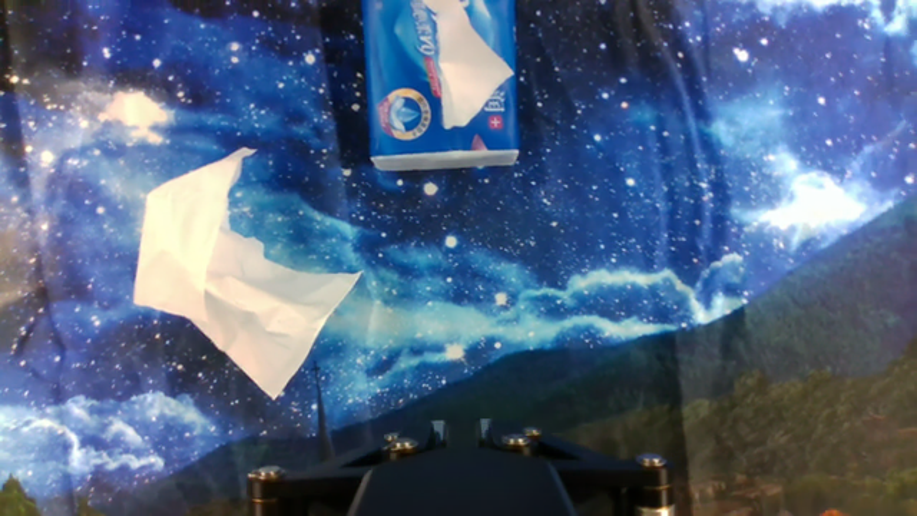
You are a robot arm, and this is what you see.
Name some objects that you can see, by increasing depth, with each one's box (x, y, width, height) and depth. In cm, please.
1. white tissue: [424, 0, 89, 129]; 37.1 cm
2. blue tissue pack: [363, 0, 156, 171]; 38.1 cm
3. white tissue: [133, 149, 227, 249]; 38.8 cm

